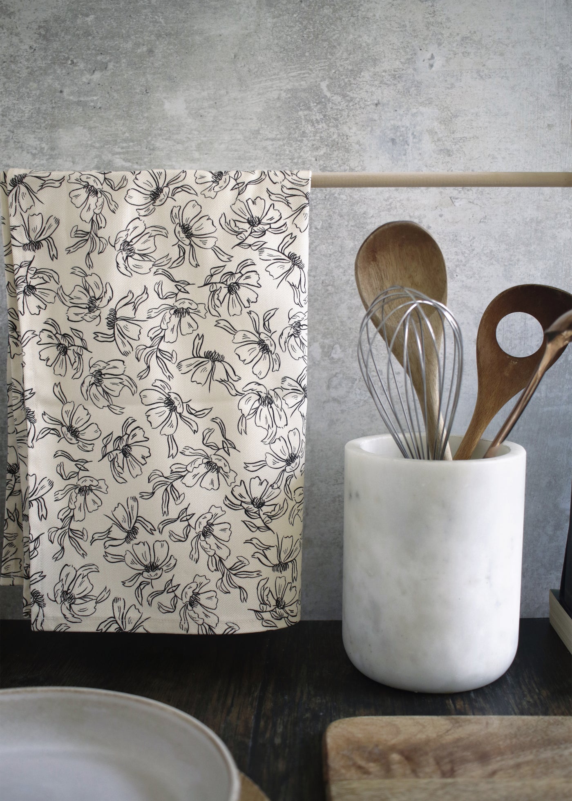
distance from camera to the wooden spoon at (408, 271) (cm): 58.5
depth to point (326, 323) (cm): 69.8
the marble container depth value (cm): 54.3
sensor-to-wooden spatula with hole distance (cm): 60.4
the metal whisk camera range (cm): 59.5
